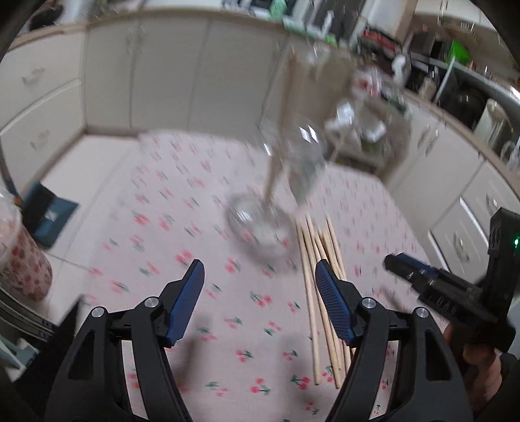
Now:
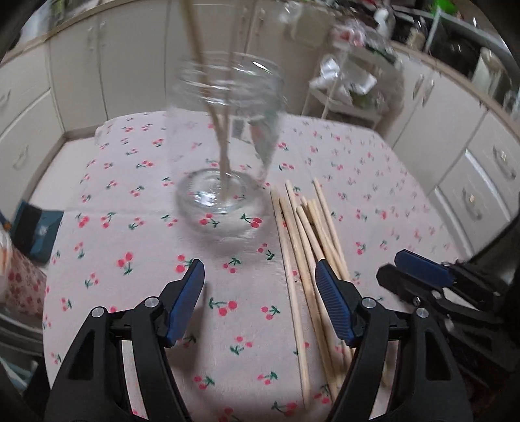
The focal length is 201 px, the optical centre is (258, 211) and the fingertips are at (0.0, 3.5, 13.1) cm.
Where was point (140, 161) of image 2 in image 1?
[191, 177]
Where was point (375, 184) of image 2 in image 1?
[374, 225]
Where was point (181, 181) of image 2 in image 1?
[229, 203]
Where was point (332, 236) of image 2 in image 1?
[338, 258]
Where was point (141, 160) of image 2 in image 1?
[192, 177]
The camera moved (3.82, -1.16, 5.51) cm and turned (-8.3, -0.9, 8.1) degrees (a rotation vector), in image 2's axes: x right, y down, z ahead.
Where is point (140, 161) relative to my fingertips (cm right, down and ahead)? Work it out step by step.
Same point in image 1: (191, 177)
Lens distortion: too large to triangulate
Estimated depth ≈ 18.7 cm
Right of the camera ≈ -12.9 cm
Down from the camera ≈ -5.5 cm
From the fingertips = (right, down, depth) - fingertips = (-12.9, -5.5, 18.7) - (0.0, 3.5, 13.1) = (-12.9, -9.0, 5.6) cm
Between the fingers? no
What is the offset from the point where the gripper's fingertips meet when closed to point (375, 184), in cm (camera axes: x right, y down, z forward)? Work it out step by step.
Same point in image 1: (374, 225)
Lens distortion: too large to triangulate
Estimated depth ≈ 24.4 cm
Right of the camera ≈ 16.4 cm
Down from the camera ≈ -3.7 cm
From the fingertips = (right, down, depth) - fingertips = (16.4, -3.7, 24.4) - (0.0, 3.5, 13.1) = (16.4, -7.2, 11.3) cm
Between the fingers? no
